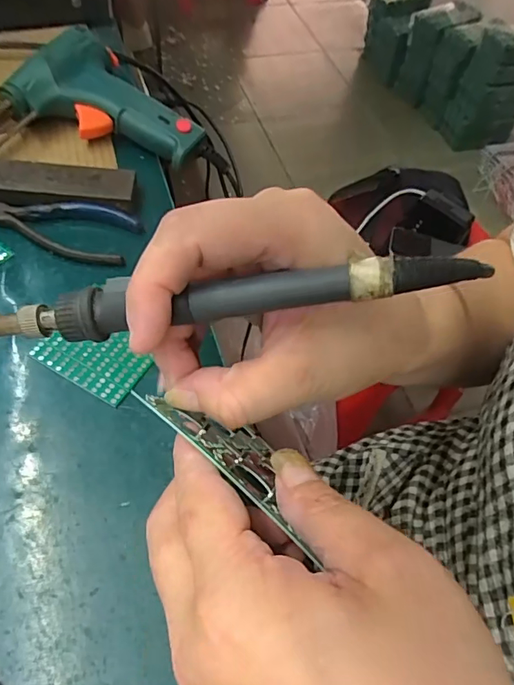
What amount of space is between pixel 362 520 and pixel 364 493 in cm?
22.0

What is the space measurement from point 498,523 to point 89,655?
19.1cm

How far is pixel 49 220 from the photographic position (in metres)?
0.358

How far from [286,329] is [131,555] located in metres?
0.144

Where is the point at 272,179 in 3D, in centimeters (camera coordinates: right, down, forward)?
(4.0, -55.3, 180.1)

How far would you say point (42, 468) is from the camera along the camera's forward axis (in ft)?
0.826

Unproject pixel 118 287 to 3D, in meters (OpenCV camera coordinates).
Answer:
(-0.051, -0.018, 0.174)

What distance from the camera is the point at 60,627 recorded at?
20.7cm

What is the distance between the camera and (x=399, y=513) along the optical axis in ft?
0.965

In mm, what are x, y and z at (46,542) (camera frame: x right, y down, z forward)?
(-109, 103, 229)

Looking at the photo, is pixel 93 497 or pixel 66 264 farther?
pixel 66 264

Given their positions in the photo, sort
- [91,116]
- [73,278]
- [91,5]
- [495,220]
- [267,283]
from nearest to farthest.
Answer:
[267,283]
[73,278]
[91,116]
[91,5]
[495,220]

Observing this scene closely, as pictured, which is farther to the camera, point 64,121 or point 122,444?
point 64,121

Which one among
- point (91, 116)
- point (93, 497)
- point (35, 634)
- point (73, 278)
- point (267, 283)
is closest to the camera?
point (267, 283)

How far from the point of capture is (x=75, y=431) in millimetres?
267

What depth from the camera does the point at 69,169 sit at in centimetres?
36.8

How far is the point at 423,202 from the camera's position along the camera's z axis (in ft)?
2.510

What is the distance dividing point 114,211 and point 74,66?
13.0 cm

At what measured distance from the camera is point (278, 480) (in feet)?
0.531

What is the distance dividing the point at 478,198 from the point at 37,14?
158.9 cm

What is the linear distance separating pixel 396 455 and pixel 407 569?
250mm

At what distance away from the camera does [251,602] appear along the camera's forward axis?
0.107 m

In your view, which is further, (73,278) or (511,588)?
(73,278)
